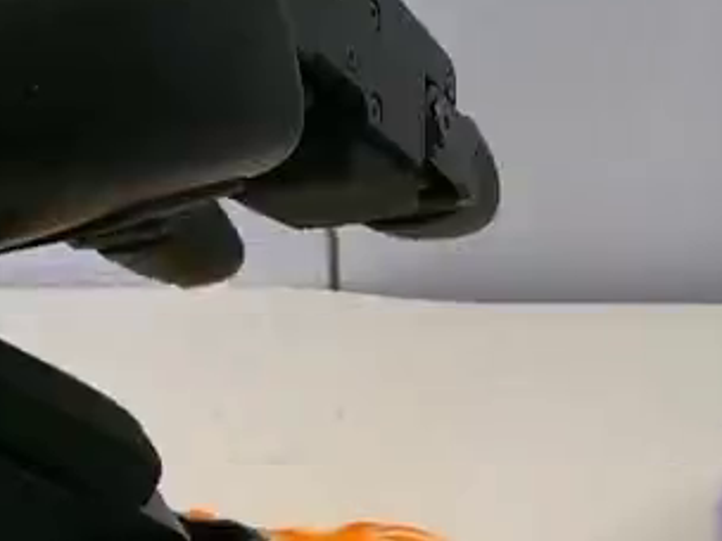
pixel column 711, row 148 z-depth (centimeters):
56.9
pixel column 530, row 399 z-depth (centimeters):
46.4
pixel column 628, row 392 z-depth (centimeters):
46.9
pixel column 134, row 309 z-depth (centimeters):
61.1
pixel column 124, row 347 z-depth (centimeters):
55.2
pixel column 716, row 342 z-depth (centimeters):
52.2
